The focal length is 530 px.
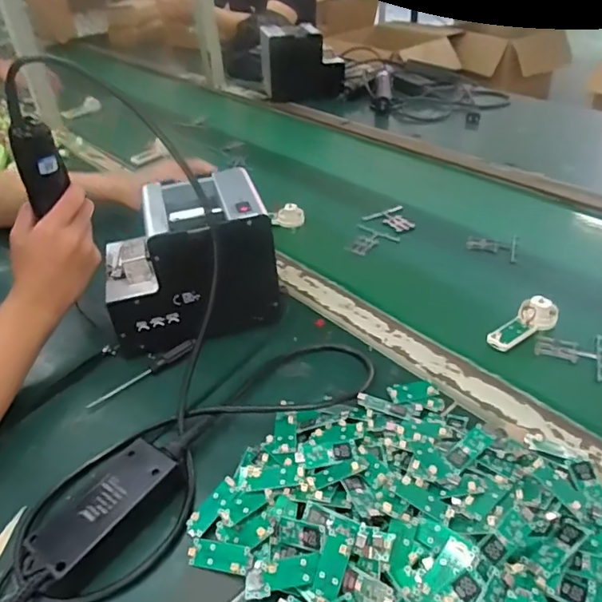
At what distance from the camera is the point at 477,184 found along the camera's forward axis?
34.46 inches

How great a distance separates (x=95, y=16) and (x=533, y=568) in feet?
7.323

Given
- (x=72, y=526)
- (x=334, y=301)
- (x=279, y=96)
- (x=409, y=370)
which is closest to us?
(x=72, y=526)

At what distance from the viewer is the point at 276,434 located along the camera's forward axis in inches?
18.60

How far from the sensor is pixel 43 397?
0.544 m

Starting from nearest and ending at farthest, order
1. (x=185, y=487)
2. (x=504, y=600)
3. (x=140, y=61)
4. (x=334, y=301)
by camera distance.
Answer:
(x=504, y=600) → (x=185, y=487) → (x=334, y=301) → (x=140, y=61)

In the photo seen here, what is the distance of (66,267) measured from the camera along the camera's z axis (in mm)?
557

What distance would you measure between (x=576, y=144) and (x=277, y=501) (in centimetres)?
92.8

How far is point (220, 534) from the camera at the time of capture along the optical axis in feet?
1.356

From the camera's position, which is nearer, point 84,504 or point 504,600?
point 504,600

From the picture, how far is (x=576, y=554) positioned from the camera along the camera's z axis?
0.370m

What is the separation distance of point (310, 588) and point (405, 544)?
0.074 m

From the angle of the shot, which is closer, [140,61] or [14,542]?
[14,542]

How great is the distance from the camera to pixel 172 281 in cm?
54.6

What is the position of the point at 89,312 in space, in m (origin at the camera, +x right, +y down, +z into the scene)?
(-0.263, 0.014, 0.655)

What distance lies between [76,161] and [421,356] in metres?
0.822

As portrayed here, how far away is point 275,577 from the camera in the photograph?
37.4cm

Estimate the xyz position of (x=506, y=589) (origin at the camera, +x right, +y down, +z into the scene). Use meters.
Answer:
(0.134, 0.188, 0.345)

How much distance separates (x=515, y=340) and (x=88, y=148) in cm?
90.1

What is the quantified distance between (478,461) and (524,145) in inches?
31.99

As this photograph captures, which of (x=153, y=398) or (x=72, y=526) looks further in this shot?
(x=153, y=398)

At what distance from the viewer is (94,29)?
194.7 centimetres

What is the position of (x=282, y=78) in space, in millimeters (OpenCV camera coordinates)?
(-43, -508, 1209)
